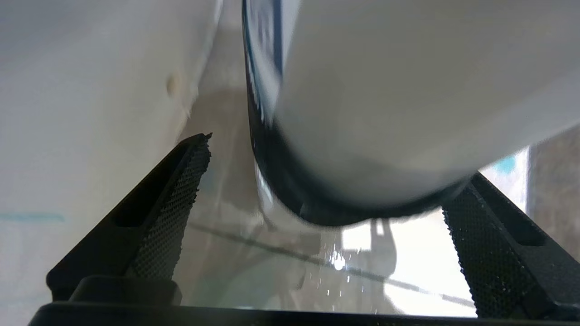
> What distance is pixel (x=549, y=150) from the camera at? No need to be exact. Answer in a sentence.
The camera's distance to pixel (x=549, y=150) comes out to 26 centimeters.
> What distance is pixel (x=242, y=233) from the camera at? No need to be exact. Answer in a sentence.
The camera's distance to pixel (x=242, y=233) comes out to 23 centimeters.
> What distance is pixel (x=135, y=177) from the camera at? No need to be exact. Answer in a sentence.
The camera's distance to pixel (x=135, y=177) comes out to 24 centimeters.
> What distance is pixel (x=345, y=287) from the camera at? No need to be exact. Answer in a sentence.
The camera's distance to pixel (x=345, y=287) comes out to 23 centimeters.
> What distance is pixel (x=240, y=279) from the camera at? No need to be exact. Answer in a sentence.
The camera's distance to pixel (x=240, y=279) comes out to 22 centimeters.
